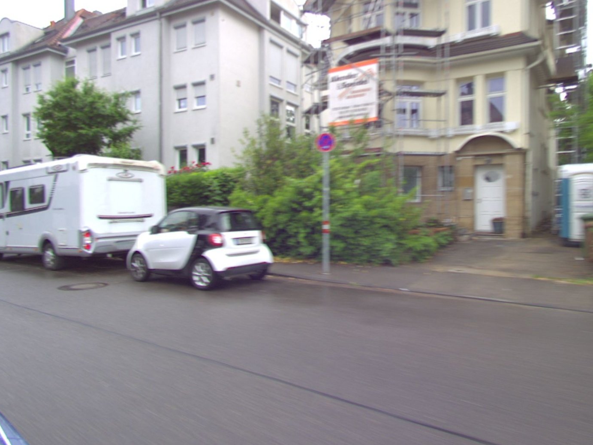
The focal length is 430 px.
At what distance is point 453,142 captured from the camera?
1476 centimetres

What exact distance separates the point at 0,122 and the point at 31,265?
21.7 m

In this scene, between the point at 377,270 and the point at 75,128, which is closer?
the point at 377,270

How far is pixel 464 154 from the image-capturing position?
14303 mm

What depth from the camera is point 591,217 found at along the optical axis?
9743 millimetres

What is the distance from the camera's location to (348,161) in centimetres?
1309

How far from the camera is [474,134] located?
1380cm

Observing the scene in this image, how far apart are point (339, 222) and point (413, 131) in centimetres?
652

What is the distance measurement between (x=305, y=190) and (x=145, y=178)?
4173 mm

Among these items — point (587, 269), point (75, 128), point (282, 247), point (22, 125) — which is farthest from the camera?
point (22, 125)

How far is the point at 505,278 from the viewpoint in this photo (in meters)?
8.01

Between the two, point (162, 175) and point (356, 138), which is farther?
point (356, 138)

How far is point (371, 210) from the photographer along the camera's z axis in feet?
32.6

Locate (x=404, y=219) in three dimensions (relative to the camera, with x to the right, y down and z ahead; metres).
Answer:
(2.66, -0.07, 10.34)

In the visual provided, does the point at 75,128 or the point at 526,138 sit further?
the point at 75,128

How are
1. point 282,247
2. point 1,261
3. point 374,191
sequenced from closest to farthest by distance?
point 374,191 < point 282,247 < point 1,261

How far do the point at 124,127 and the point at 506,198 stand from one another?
18373 millimetres

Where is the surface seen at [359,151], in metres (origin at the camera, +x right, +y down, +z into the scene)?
(1.87, -2.03, 12.50)

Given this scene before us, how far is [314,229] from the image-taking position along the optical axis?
35.9 feet

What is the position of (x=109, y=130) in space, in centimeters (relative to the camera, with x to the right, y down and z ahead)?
(-860, -418, 2059)

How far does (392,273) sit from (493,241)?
5.81m

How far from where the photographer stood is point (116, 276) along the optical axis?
32.2ft

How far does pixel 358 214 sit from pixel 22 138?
2646 cm
